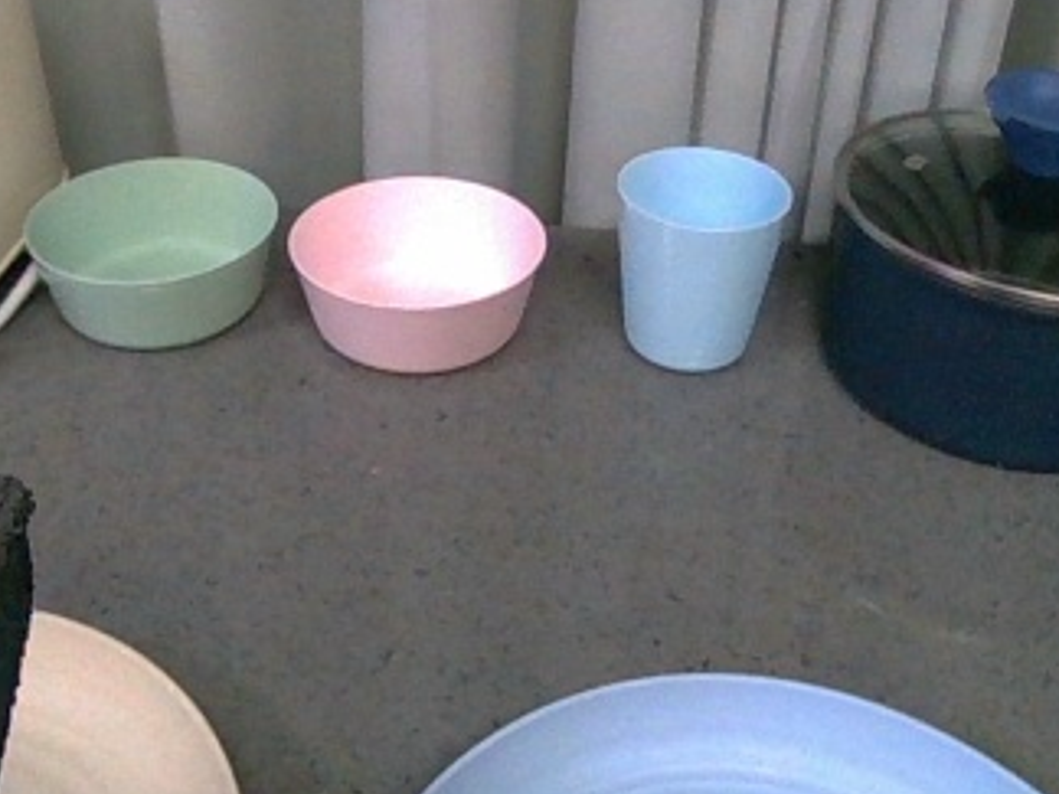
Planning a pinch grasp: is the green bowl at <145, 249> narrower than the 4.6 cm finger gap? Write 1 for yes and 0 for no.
0

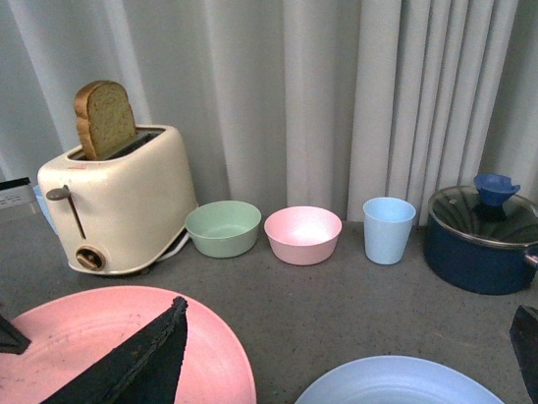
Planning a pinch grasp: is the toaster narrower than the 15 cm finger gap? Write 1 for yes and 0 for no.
0

